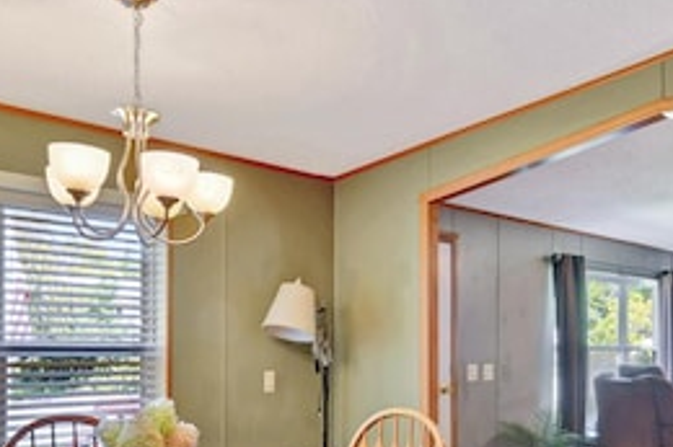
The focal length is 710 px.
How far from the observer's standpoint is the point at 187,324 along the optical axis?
370 centimetres

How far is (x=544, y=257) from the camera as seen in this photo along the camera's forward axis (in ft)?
18.8

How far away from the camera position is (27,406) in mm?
3157

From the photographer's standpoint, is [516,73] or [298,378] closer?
[516,73]

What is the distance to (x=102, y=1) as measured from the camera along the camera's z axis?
241cm

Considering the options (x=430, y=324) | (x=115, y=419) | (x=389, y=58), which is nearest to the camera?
(x=115, y=419)

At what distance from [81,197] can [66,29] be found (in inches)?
29.8

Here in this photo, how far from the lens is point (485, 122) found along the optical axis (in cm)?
355

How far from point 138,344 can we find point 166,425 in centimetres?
155

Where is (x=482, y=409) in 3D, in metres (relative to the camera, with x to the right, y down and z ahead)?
(1.07, 1.37, 4.96)

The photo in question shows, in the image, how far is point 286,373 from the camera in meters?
4.08

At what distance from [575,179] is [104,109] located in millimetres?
2829

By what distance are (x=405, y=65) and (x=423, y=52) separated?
129 mm

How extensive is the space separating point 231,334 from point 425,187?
1332 millimetres

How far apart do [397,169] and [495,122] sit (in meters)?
0.72

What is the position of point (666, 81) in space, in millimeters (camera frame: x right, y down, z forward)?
(1275, -528, 2784)

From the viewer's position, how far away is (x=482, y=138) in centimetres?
357

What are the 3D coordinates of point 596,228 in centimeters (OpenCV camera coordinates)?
(225, 8, 607)

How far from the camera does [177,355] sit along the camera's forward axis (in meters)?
3.64

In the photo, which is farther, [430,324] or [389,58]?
[430,324]

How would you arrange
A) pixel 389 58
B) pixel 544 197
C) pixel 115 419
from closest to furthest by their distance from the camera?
pixel 115 419 < pixel 389 58 < pixel 544 197

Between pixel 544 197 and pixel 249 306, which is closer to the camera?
pixel 249 306

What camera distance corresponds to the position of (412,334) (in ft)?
12.4
